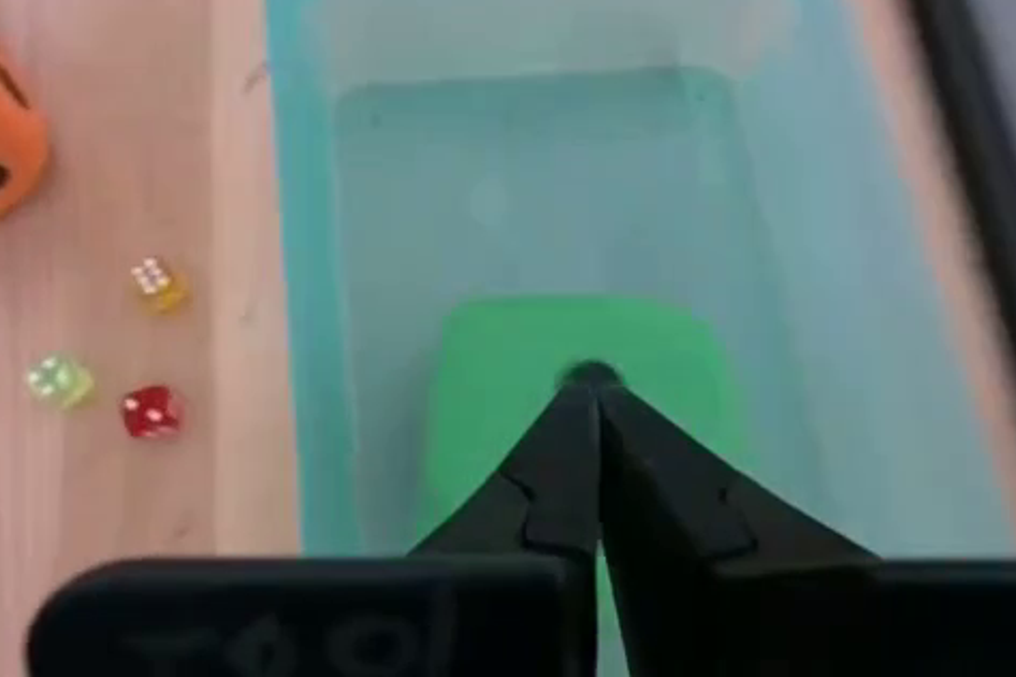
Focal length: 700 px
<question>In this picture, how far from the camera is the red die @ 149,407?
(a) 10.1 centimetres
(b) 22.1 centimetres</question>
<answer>b</answer>
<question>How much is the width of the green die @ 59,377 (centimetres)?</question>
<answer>1.7 centimetres</answer>
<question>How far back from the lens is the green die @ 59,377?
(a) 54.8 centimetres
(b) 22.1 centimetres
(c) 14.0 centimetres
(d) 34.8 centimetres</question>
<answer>b</answer>
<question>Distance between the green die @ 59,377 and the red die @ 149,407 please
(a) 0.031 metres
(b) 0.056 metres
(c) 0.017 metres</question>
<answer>a</answer>
